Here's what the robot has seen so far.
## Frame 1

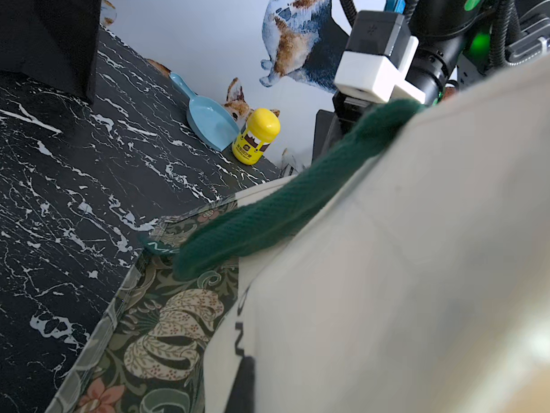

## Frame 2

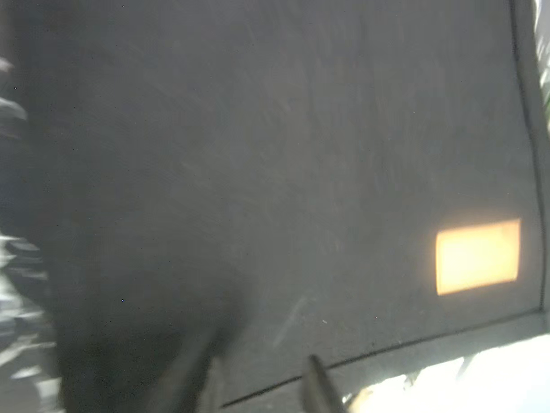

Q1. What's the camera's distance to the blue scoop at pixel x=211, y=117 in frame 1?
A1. About 73.4 cm.

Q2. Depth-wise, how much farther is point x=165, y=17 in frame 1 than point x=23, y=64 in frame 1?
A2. About 23.5 cm.

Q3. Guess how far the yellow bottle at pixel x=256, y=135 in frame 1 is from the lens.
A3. About 66.0 cm.

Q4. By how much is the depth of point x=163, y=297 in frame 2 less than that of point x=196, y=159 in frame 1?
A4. 49.9 cm.

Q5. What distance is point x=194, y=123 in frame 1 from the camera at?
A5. About 66.2 cm.

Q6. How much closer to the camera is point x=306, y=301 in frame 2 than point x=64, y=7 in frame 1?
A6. 30.2 cm.

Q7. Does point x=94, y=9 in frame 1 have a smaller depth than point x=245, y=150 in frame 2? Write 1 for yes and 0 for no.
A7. 0

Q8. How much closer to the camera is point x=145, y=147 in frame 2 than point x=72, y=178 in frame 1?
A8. 31.5 cm.

